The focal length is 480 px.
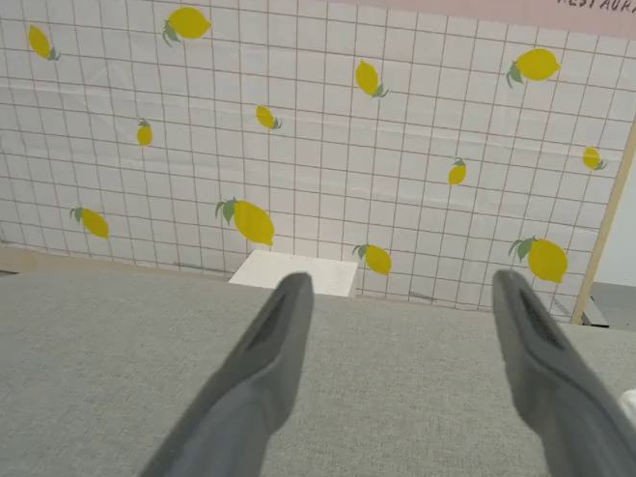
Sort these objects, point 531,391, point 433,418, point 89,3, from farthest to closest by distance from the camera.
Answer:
point 89,3, point 433,418, point 531,391

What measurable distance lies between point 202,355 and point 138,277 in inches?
6.13

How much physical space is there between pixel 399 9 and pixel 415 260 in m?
0.46

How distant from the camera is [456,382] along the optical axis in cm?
32.4

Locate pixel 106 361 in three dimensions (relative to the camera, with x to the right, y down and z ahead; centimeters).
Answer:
(-14.6, 8.6, 34.8)

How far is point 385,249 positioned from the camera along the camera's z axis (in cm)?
94.8

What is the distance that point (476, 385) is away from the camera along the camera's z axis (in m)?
0.32

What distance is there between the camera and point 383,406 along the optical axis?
11.96 inches

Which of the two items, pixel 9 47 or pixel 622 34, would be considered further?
pixel 9 47

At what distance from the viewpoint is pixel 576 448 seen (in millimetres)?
64

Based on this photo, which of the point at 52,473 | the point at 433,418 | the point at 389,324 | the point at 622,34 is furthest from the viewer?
the point at 622,34

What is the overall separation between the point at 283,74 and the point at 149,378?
64.7 centimetres

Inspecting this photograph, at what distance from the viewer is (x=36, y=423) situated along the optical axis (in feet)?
0.96

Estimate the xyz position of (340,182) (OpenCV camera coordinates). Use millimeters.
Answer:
(44, -109, 910)

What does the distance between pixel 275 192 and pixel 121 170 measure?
0.31m

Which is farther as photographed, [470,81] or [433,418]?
[470,81]

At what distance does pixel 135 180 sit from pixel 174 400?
76.6cm

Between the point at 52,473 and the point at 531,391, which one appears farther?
the point at 52,473

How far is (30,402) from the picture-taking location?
312mm

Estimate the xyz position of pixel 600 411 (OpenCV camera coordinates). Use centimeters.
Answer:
(4.4, 2.7, 6.7)

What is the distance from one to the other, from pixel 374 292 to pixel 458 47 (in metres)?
0.50

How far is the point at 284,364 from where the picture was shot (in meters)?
0.09

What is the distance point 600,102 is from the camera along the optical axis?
0.76 meters
